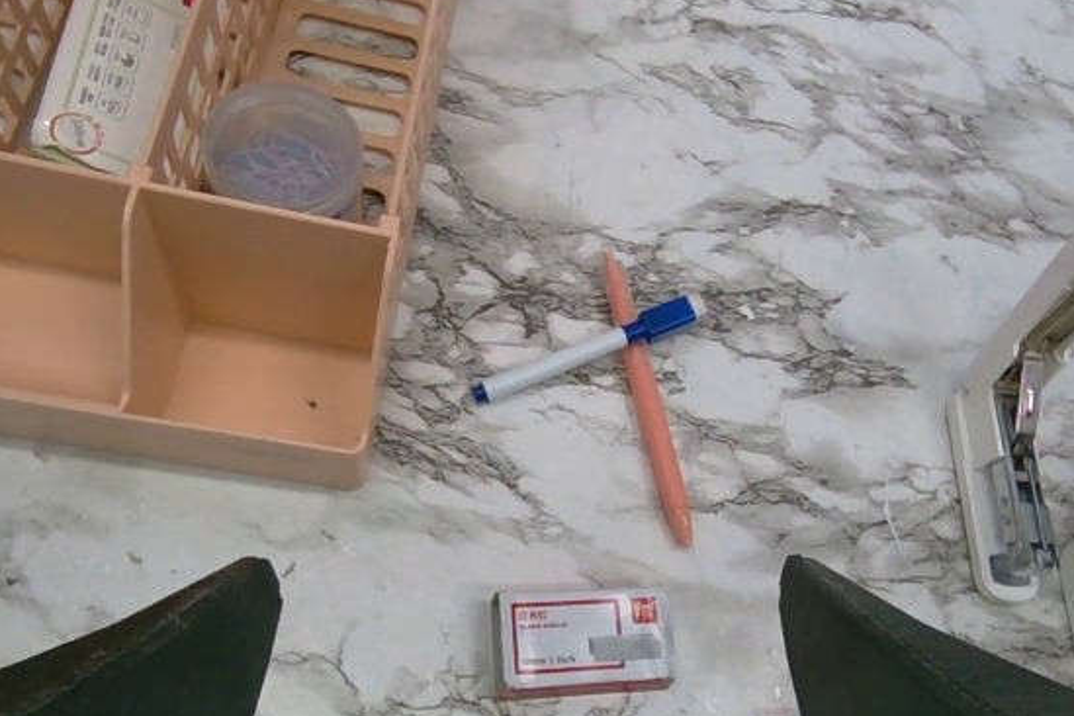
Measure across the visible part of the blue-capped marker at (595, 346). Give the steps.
Physical size ≈ 10.8 cm
Endpoints: (473, 396), (700, 305)
Apparent size = √((700 - 473)² + (396 - 305)²) = 245 px
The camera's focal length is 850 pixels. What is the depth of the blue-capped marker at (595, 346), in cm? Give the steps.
Distance = focal length × physical size / apparent size = 850 × 10.8 / 245 = 37.5 cm
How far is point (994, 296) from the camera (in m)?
0.45
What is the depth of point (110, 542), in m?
0.31
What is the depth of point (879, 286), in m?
0.43
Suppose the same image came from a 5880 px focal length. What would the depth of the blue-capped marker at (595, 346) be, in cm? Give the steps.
Distance = focal length × physical size / apparent size = 5880 × 10.8 / 245 = 259.2 cm
